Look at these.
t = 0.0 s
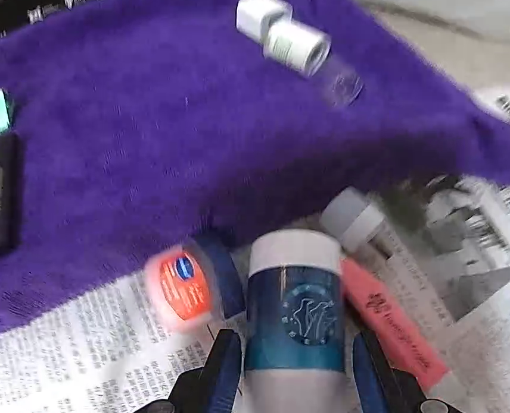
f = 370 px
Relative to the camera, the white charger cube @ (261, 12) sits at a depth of 0.22 m.
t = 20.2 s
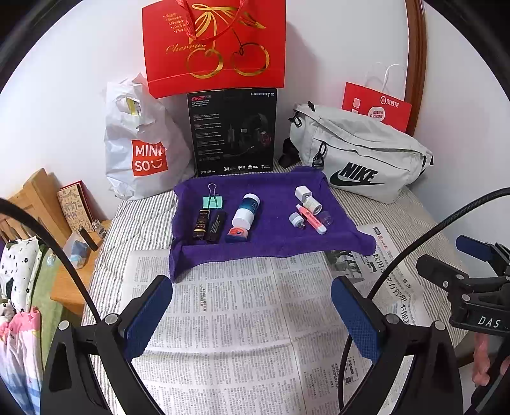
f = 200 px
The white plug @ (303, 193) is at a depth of 0.42 m.
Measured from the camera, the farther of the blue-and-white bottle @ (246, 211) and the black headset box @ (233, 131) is the black headset box.
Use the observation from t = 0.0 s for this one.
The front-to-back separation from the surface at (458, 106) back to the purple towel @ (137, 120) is 0.03 m.
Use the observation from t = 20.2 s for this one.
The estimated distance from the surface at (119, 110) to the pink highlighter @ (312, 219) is 0.44 m.
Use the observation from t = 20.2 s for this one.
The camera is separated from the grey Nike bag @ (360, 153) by 0.41 m.
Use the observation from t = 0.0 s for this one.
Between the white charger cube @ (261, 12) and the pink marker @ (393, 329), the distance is 0.21 m.
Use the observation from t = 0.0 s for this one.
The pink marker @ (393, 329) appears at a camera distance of 0.13 m.
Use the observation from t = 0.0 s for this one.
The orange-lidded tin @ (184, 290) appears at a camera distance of 0.13 m.
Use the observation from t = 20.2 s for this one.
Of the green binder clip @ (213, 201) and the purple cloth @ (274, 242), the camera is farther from the green binder clip.
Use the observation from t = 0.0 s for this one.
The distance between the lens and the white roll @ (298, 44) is 0.20 m.
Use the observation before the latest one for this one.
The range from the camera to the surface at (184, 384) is 0.09 m.
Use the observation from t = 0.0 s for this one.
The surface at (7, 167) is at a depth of 0.17 m.
